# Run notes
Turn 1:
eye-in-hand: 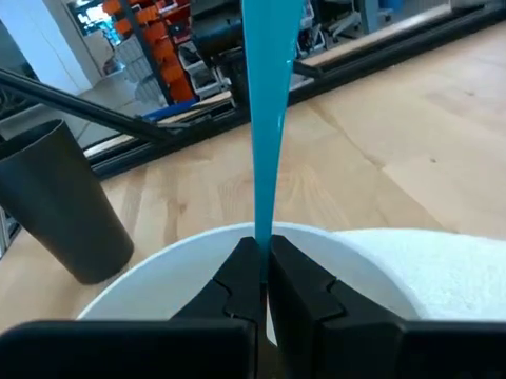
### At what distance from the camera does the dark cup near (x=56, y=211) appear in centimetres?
24.4 cm

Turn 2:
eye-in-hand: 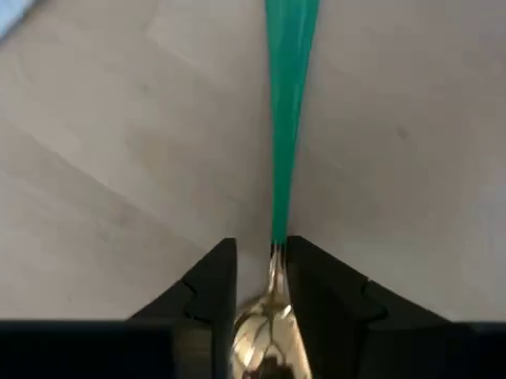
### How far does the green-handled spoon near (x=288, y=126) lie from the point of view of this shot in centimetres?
10.3 cm

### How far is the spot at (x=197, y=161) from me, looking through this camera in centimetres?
11.2 cm

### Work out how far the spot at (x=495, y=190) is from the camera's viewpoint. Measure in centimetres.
10.8 cm

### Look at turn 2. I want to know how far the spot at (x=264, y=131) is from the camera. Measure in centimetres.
10.7 cm

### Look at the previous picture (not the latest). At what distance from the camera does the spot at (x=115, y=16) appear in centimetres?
224.4 cm

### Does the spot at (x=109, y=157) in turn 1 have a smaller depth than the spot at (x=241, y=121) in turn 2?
No

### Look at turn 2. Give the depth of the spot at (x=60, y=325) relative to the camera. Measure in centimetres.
3.4 cm

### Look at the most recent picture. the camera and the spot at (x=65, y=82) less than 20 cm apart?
Yes

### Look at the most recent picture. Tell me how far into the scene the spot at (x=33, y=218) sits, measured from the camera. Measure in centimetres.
12.6 cm

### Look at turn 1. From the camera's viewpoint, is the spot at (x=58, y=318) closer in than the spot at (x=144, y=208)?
Yes

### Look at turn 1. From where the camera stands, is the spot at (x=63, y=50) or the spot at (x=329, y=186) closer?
The spot at (x=329, y=186)

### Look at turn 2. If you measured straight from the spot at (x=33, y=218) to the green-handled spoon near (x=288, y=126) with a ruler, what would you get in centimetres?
10.3 cm

